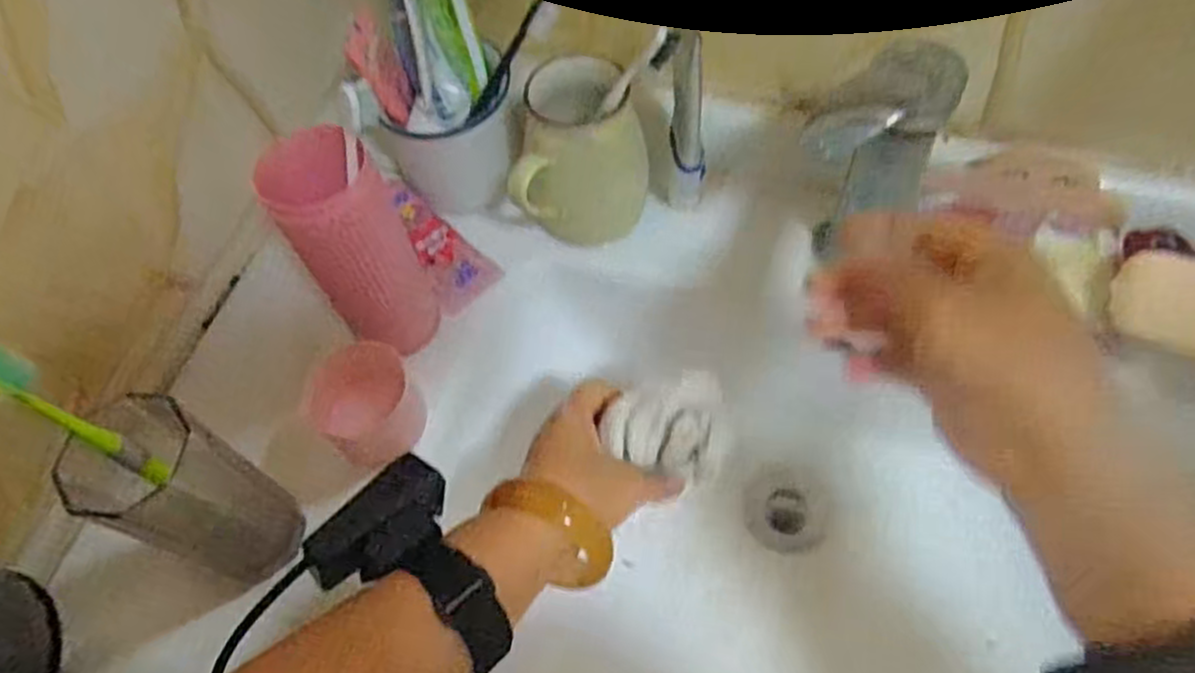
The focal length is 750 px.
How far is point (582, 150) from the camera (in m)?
0.453
